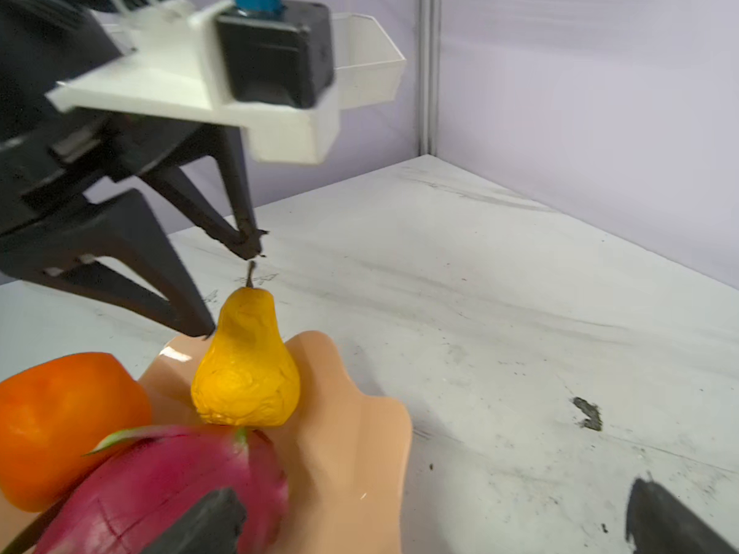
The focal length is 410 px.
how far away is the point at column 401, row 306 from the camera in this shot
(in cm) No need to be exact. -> 44 cm
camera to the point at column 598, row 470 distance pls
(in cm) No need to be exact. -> 28 cm
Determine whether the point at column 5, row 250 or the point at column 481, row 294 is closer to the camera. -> the point at column 5, row 250
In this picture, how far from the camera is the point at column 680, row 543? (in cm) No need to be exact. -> 7 cm
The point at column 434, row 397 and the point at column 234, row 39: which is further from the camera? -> the point at column 434, row 397
